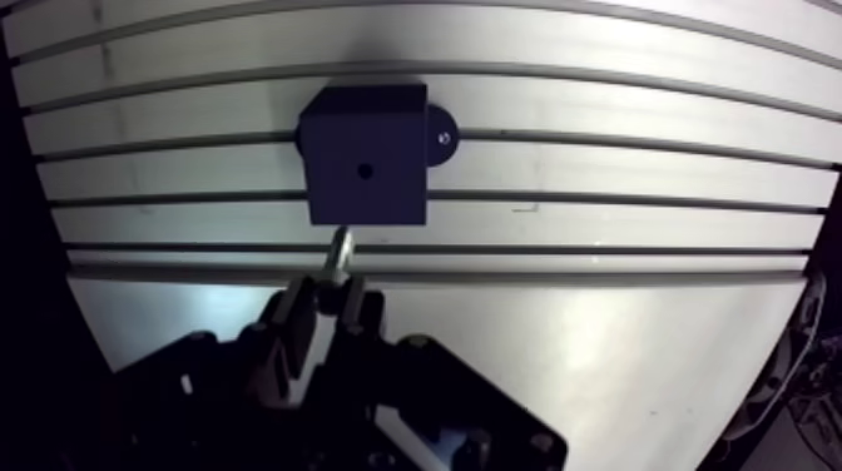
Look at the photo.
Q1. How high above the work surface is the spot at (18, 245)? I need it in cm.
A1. ~4.2 centimeters

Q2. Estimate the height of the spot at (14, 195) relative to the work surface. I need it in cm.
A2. ~2.7 centimeters

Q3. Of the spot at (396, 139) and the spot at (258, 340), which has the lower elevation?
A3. the spot at (396, 139)

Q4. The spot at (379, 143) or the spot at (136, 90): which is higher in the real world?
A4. the spot at (379, 143)

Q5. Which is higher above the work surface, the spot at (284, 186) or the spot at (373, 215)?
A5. the spot at (373, 215)

